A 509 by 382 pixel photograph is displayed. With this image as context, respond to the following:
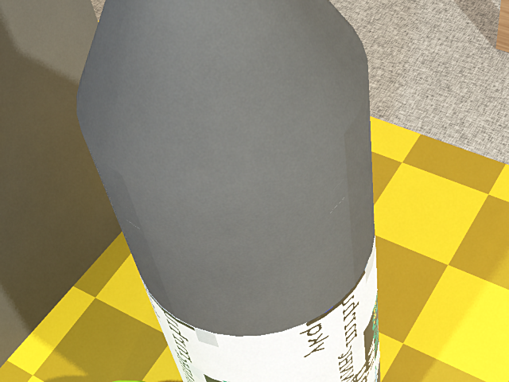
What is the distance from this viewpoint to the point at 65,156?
46.4 cm

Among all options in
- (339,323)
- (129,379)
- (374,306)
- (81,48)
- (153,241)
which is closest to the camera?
(153,241)

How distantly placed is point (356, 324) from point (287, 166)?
10.6cm

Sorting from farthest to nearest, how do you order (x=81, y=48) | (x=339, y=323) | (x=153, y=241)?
1. (x=81, y=48)
2. (x=339, y=323)
3. (x=153, y=241)

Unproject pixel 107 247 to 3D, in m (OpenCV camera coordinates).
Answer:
(-0.086, 0.033, 0.529)

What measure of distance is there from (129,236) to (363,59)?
0.093m

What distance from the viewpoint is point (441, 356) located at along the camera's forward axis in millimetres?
459

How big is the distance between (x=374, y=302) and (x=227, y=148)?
0.133 metres

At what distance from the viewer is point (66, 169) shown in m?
0.468

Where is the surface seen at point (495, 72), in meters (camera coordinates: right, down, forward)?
(0.461, -0.226, 1.729)

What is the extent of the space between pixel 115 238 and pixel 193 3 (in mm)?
326

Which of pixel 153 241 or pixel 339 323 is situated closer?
pixel 153 241

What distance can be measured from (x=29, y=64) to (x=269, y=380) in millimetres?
190

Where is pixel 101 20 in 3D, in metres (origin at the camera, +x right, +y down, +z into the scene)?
(-0.042, -0.047, 0.249)

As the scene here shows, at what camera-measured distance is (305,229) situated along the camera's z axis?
10.43 inches

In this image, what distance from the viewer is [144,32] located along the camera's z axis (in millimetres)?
229

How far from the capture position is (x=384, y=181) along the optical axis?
534 millimetres

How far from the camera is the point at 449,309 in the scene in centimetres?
47.5

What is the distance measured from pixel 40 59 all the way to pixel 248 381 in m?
0.188

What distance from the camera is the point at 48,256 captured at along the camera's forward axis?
48.4 cm

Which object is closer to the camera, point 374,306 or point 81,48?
point 374,306

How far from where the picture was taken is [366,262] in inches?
12.30
